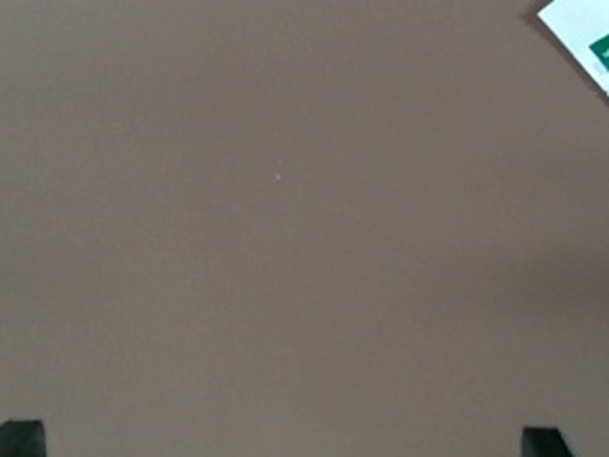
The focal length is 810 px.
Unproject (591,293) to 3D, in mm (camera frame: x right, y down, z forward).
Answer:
(208, 46, 580)

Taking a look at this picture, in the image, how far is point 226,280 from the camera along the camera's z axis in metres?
0.591

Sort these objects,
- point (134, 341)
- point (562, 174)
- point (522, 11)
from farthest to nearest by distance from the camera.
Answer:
point (134, 341)
point (562, 174)
point (522, 11)

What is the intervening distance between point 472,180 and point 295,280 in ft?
0.476

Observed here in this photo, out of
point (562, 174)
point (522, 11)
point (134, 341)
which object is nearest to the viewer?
point (522, 11)

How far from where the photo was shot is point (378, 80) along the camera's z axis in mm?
539

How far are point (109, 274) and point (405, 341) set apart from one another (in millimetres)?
220

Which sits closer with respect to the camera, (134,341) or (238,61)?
(238,61)

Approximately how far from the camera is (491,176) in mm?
557

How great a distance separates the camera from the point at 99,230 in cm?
58.4

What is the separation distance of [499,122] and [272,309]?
0.691 feet

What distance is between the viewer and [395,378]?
609mm

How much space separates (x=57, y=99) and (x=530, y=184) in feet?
1.090

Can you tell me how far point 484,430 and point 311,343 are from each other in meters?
0.149

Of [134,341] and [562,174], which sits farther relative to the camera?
[134,341]

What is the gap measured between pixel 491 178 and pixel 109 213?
269 millimetres

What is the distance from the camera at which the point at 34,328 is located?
0.610m

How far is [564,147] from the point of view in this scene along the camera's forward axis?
1.796 ft

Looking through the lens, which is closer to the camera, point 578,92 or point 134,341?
point 578,92

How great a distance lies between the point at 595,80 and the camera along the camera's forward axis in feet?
1.727

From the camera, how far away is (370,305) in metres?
0.592

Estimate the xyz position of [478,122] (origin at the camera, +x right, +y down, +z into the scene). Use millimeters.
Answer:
(120, -73, 545)

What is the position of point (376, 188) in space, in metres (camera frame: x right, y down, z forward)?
(0.051, -0.028, 0.564)
